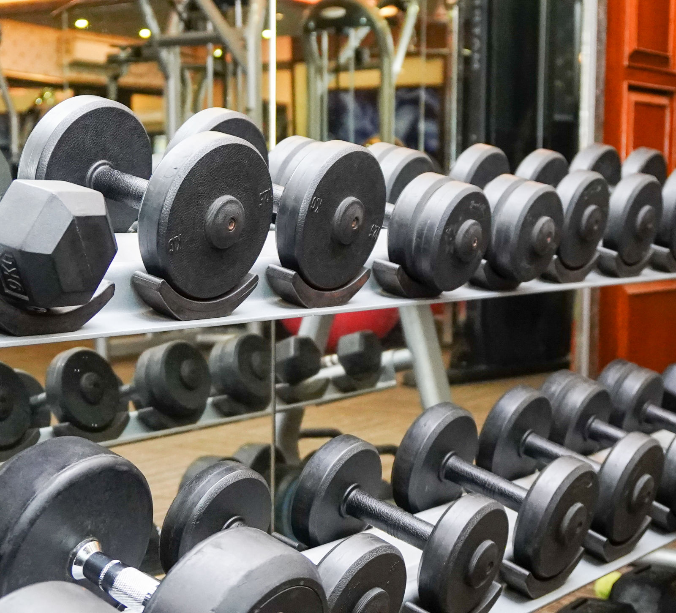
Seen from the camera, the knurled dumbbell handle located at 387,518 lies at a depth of 1.4 metres.
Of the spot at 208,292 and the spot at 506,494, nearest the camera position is the spot at 208,292.
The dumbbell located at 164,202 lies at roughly 1.1 metres from the camera.
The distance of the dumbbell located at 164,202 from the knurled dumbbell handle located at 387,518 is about 0.5 metres.
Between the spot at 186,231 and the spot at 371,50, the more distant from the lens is the spot at 371,50.
